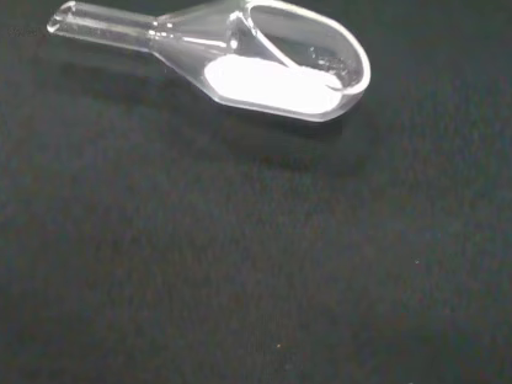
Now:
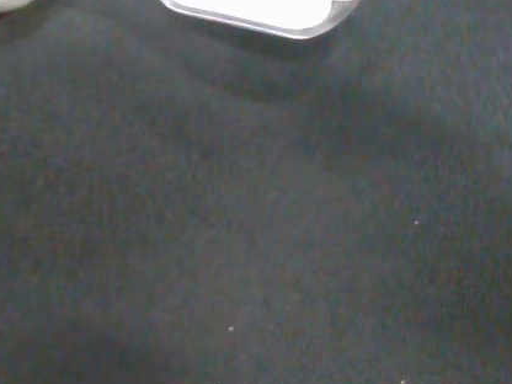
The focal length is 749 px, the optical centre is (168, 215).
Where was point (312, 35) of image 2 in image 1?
[328, 118]
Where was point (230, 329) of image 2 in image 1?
[278, 346]
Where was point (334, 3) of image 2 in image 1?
[343, 95]
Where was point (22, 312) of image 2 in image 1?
[123, 336]
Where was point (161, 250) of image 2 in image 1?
[222, 288]
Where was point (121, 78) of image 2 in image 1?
[182, 157]
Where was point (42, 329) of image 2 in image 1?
[138, 349]
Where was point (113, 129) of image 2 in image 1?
[180, 198]
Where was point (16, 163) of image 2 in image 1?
[109, 226]
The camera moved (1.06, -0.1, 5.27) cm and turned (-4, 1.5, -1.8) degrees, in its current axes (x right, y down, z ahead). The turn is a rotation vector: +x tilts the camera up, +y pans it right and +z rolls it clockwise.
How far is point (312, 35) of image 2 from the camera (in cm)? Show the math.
Same point in image 1: (328, 118)
Lens distortion: small
With the camera's turn undone = (328, 118) rotated by (4, -1.5, 1.8) degrees = (313, 70)
Shift in y = 70 − 35 = 35 px
Pixels from centre = 70 − 215 = -145 px
Depth = (focal length × move down − pixels from centre × move ahead) ÷ shift = (749 × (-0.1) − (-145) × 5.27) ÷ 35 = (-74.9 − (-764.15)) ÷ 35 = 689.25 ÷ 35 = 19.7 cm
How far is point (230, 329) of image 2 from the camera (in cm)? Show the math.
Same point in image 1: (278, 346)
Lens distortion: small
With the camera's turn undone = (278, 346) rotated by (4, -1.5, 1.8) degrees = (254, 295)
Shift in y = 295 − 329 = -34 px
Pixels from centre = 295 − 215 = 80 px
Depth = (focal length × move down − pixels from centre × move ahead) ÷ shift = (749 × (-0.1) − 80 × 5.27) ÷ (-34) = (-74.9 − 421.6) ÷ (-34) = -496.5 ÷ (-34) = 14.6 cm
